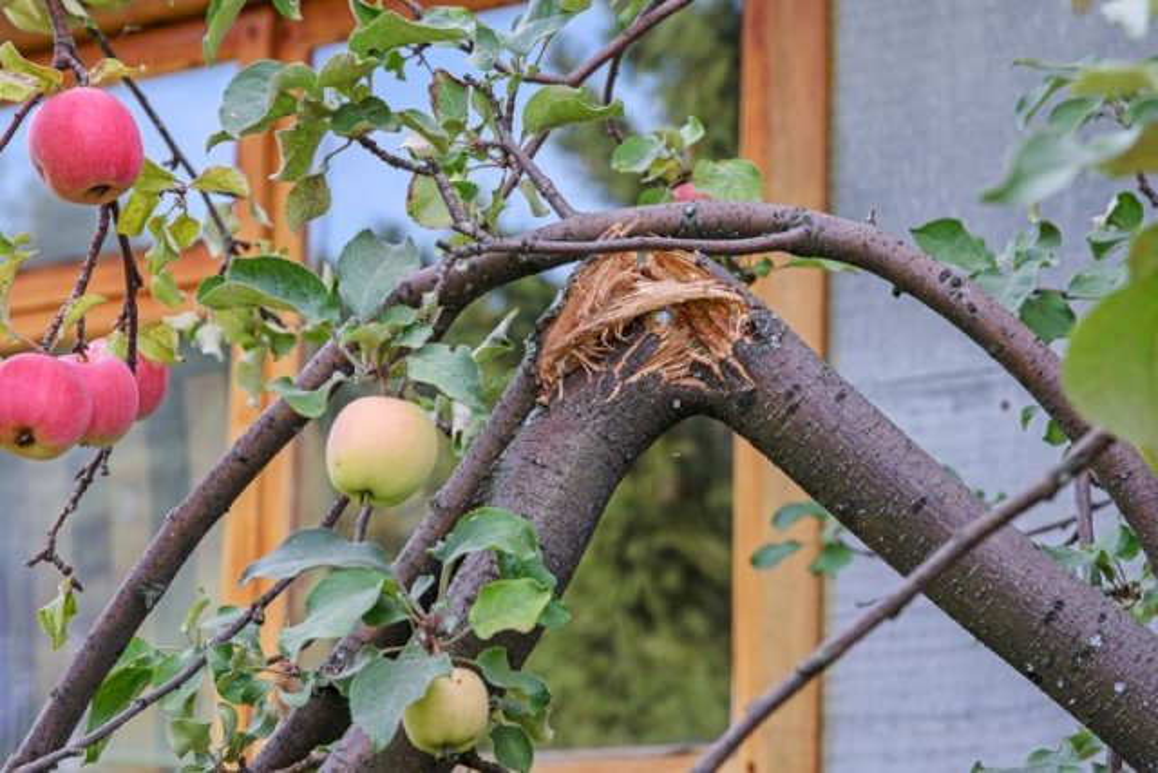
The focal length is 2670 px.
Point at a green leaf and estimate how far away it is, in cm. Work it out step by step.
Location: (315, 556)
Opposite edges: (241, 572), (380, 549)
Size in the image = sqrt((380 - 241)**2 + (572 - 549)**2) = 141 px
Actual size ~ 7.6 cm
Distance from the camera = focal length * actual size / size in the image = 2670 * 7.6 / 141 = 143.9 cm
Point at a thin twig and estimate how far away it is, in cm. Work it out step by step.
Location: (630, 245)
Opposite edges: (449, 248), (804, 234)
Size in the image = sqrt((804 - 449)**2 + (248 - 234)**2) = 355 px
Actual size ~ 19.8 cm
Distance from the camera = focal length * actual size / size in the image = 2670 * 19.8 / 355 = 148.9 cm
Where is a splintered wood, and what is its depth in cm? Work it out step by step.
Location: (643, 321)
Opposite edges: (543, 337), (746, 306)
Size in the image = sqrt((746 - 543)**2 + (337 - 306)**2) = 205 px
Actual size ~ 12.0 cm
Distance from the camera = focal length * actual size / size in the image = 2670 * 12.0 / 205 = 156.3 cm
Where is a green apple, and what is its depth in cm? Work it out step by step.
Location: (380, 449)
Opposite edges: (328, 471), (433, 428)
Size in the image = sqrt((433 - 328)**2 + (471 - 428)**2) = 113 px
Actual size ~ 6.4 cm
Distance from the camera = focal length * actual size / size in the image = 2670 * 6.4 / 113 = 151.2 cm
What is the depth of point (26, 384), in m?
1.72
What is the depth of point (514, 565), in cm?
149.1
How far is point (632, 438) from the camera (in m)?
1.57
